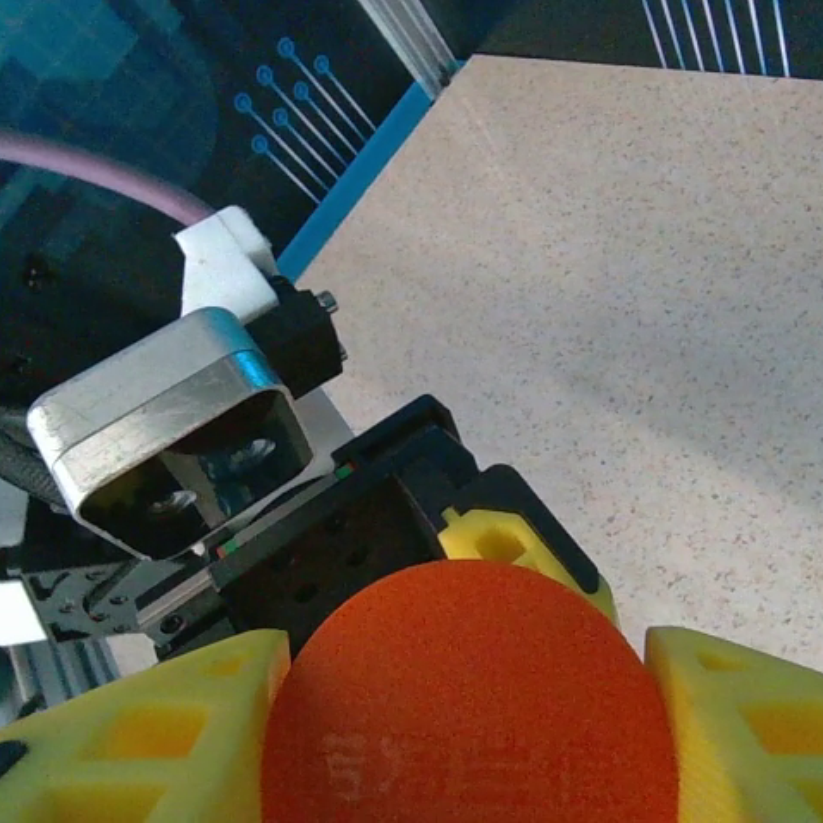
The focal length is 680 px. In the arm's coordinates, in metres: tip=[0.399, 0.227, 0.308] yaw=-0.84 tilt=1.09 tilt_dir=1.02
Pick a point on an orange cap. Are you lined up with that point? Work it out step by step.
Orange cap: at (465, 693)
Spot straight below the gripper: (472, 666)
Offset right in the picture ≈ 0.007 m
Offset up in the picture ≈ -0.007 m
Picture right, in the arm's axes = (cos(yaw), sin(yaw)) = (cos(-0.84), sin(-0.84)) = (0.667, -0.745)
Picture up, in the arm's axes = (-sin(yaw), cos(yaw)) = (0.745, 0.667)
Move = offset right * picture right + offset up * picture up = 0.007 * (0.667, -0.745) + (-0.007) * (0.745, 0.667) = (-0.001, -0.010) m
Goal = tip + move = (0.399, 0.227) + (-0.001, -0.010) = (0.398, 0.217) m
Length of the move = sqrt((-0.001)^2 + (-0.010)^2) = 0.010 m
Lined up (within 0.02 m)? 0.010 < 0.02, so yes
